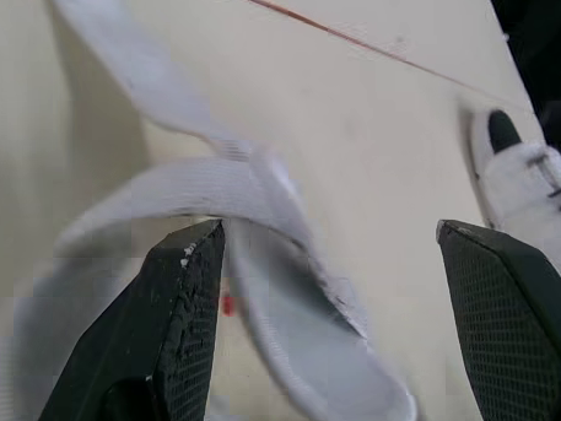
How far into the scene is the spot at (27, 43), counting from the camera? Use mm. Answer in a sentence. The z-distance from the camera to the spot at (27, 43) is 135 mm.
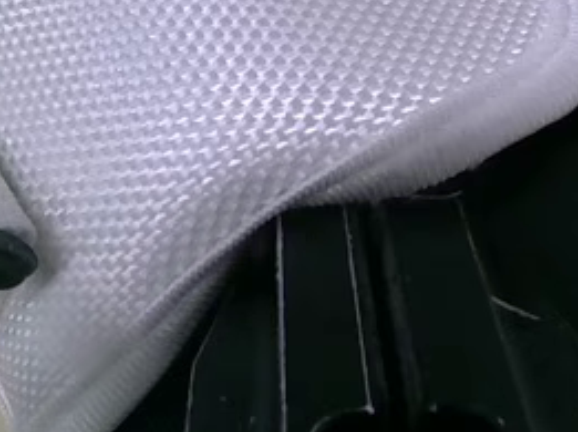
How far into the scene is the spot at (275, 244), counting from the camera? Use mm. Answer in a sentence. The z-distance from the camera to the spot at (275, 244) is 82 mm.
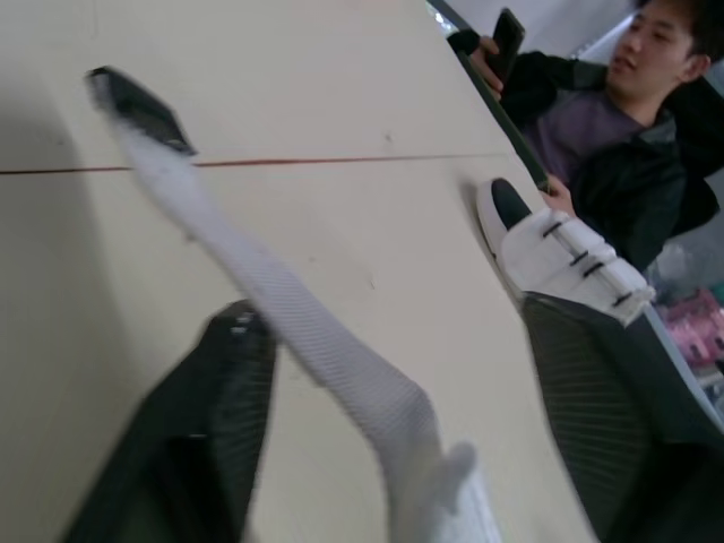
How far into the scene is the spot at (42, 98), counting from the camera? Use mm. Answer in a sentence. The z-distance from the camera to the spot at (42, 98) is 124 mm.
